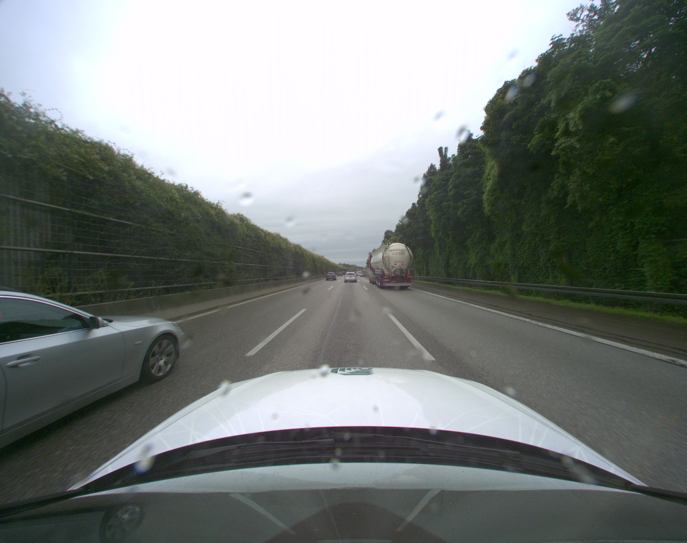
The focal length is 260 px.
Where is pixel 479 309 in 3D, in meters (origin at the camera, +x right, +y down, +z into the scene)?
(5.05, 1.50, 9.88)

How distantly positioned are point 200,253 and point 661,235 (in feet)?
58.1

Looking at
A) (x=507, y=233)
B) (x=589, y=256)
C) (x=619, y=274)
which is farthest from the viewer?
(x=507, y=233)

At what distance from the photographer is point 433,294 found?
16157mm

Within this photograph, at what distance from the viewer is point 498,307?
1020cm

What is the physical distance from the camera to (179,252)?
32.8 ft

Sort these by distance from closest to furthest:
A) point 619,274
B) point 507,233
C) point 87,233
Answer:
1. point 87,233
2. point 619,274
3. point 507,233

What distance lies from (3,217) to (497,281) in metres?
23.8

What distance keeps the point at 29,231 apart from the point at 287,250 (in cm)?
2049

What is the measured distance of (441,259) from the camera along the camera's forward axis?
32.0 meters

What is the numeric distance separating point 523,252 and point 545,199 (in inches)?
177

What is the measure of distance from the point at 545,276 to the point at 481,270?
606 cm

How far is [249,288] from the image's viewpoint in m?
15.4

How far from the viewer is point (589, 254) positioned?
39.9ft

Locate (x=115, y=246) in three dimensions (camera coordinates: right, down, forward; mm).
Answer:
(-6728, -660, 7443)

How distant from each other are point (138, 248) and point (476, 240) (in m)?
21.7

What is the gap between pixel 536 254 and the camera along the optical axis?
616 inches

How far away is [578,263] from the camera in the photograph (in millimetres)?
12842

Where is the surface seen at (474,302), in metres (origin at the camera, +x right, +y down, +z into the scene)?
(5.92, 1.50, 12.08)

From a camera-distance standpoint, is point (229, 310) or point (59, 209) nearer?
point (59, 209)

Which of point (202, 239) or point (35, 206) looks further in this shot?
point (202, 239)

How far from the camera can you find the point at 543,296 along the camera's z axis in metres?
13.6

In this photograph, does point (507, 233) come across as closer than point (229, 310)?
No
